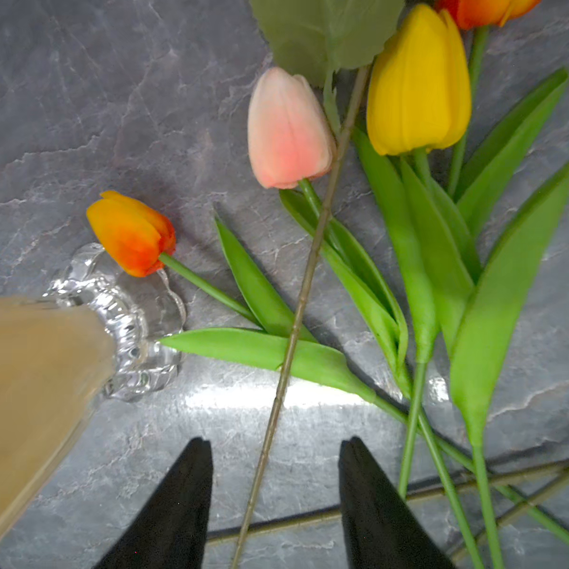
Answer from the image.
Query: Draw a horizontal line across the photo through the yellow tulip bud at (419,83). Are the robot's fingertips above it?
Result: No
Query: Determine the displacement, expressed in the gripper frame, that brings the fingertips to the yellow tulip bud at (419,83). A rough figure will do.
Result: Right: 5 centimetres, up: 9 centimetres and forward: 6 centimetres
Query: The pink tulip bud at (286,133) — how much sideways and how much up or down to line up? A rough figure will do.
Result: Right: 0 centimetres and up: 8 centimetres
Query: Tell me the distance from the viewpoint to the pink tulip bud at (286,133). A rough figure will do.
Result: 13 centimetres
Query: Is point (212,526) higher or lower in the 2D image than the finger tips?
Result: Lower
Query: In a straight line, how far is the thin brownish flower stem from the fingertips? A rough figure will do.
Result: 6 centimetres
